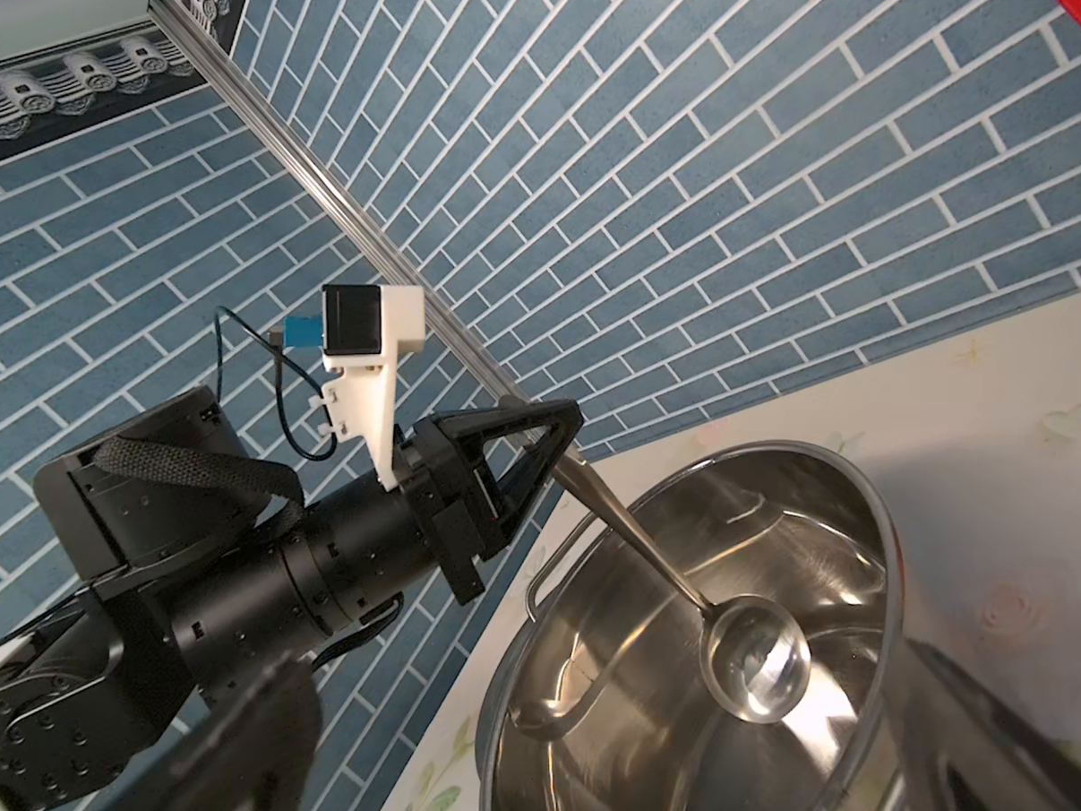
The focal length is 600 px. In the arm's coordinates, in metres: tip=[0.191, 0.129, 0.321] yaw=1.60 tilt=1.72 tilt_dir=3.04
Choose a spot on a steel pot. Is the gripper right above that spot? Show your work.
Steel pot: at (614, 759)
Going straight down, the gripper lands: below the image
Error right in the image ≈ -0.177 m
Error up in the image ≈ 0.250 m
Image right, in the arm's axes = (cos(yaw), sin(yaw)) = (cos(1.60), sin(1.60)) = (-0.029, 1.000)
Image up, in the arm's axes = (-sin(yaw), cos(yaw)) = (-1.000, -0.029)
Move = error right × image right + error up × image up = -0.177 × (-0.029, 1.000) + 0.250 × (-1.000, -0.029) = (-0.245, -0.184) m
New position = tip + move = (0.191, 0.129) + (-0.245, -0.184) = (-0.054, -0.055) m
Distance to move = √((-0.245)² + (-0.184)²) = 0.306 m
Lined up (within 0.02 m)? 0.306 ≥ 0.02, so no
